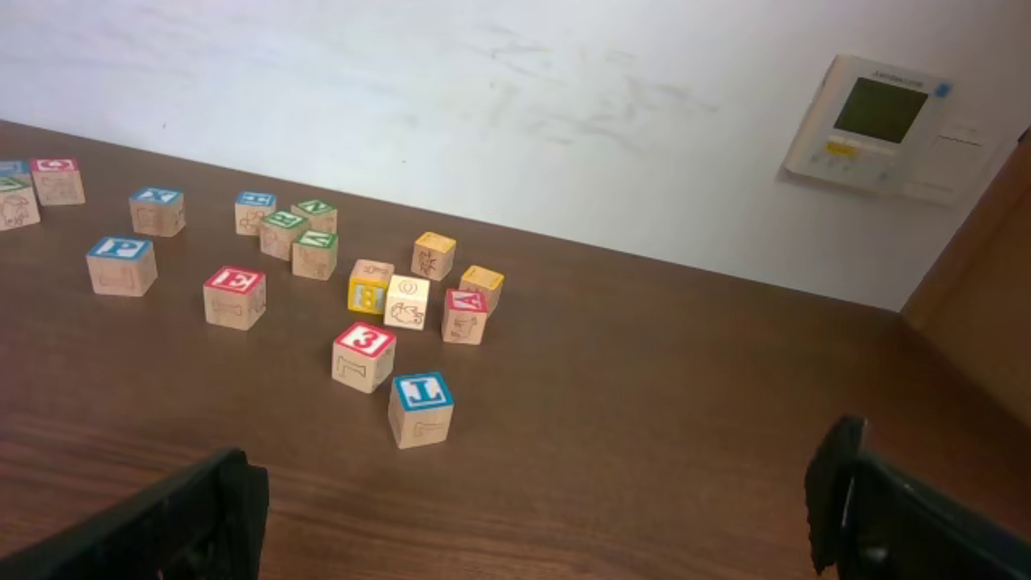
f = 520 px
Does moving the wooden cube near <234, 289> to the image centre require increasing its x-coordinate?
yes

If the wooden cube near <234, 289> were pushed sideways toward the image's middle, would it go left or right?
right

